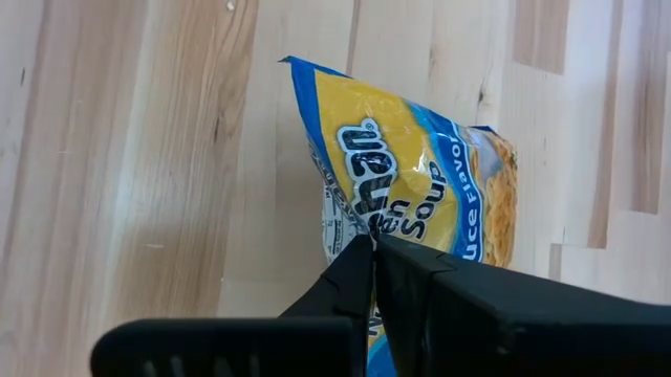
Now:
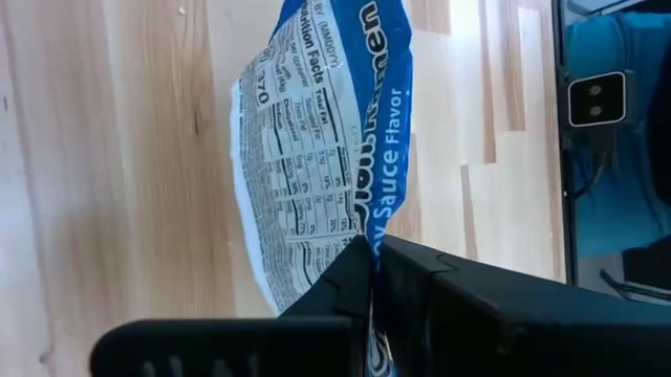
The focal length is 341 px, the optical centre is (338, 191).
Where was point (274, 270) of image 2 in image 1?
hidden
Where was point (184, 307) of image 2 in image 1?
hidden
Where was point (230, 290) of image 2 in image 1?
hidden
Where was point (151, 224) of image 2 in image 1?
[137, 234]
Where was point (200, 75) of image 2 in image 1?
[235, 77]
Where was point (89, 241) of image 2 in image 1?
[64, 238]
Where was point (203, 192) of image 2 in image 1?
[206, 209]
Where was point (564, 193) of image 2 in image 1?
out of view
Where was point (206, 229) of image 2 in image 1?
[198, 254]
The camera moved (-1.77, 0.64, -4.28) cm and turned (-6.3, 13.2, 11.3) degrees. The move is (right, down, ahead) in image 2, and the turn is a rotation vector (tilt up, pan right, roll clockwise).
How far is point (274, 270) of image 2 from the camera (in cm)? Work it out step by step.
Same point in image 1: hidden, so can't triangulate
Estimated depth ≈ 14.2 cm
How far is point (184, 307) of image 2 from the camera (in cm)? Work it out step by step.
Same point in image 1: hidden, so can't triangulate
Estimated depth ≈ 16.3 cm
